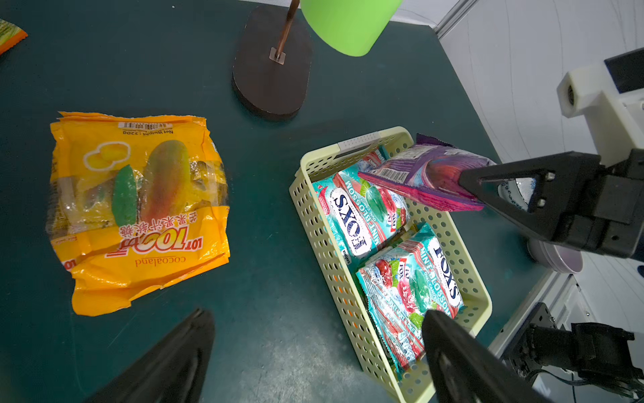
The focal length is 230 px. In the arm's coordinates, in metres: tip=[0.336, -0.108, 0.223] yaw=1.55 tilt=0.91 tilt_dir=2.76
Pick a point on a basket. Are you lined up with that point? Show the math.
Basket: pixel (314, 224)
Where the gripper would land if lowered straight down: (246, 298)
Offset right in the picture: about 0.070 m
Offset up in the picture: about 0.083 m
Picture right, in the arm's axes = (cos(yaw), sin(yaw)) = (cos(1.55), sin(1.55)) = (0.021, 1.000)
Picture up, in the arm's axes = (-sin(yaw), cos(yaw)) = (-1.000, 0.021)
Move = offset right * picture right + offset up * picture up = 0.070 * (0.021, 1.000) + 0.083 * (-1.000, 0.021) = (-0.082, 0.072) m
Target = tip + move = (0.336, -0.108) + (-0.082, 0.072) = (0.254, -0.036) m
Length of the move = sqrt((-0.082)^2 + 0.072^2) = 0.109 m
Lined up (within 0.02 m)? 0.109 >= 0.02, so no
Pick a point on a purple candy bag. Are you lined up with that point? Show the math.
Purple candy bag: pixel (421, 170)
Where the gripper would land if lowered straight down: (246, 298)
Offset right in the picture: about 0.152 m
Offset up in the picture: about 0.124 m
Picture right, in the arm's axes = (cos(yaw), sin(yaw)) = (cos(1.55), sin(1.55)) = (0.021, 1.000)
Picture up, in the arm's axes = (-sin(yaw), cos(yaw)) = (-1.000, 0.021)
Move = offset right * picture right + offset up * picture up = 0.152 * (0.021, 1.000) + 0.124 * (-1.000, 0.021) = (-0.121, 0.155) m
Target = tip + move = (0.336, -0.108) + (-0.121, 0.155) = (0.215, 0.047) m
Length of the move = sqrt((-0.121)^2 + 0.155^2) = 0.197 m
Lined up (within 0.02 m)? 0.197 >= 0.02, so no
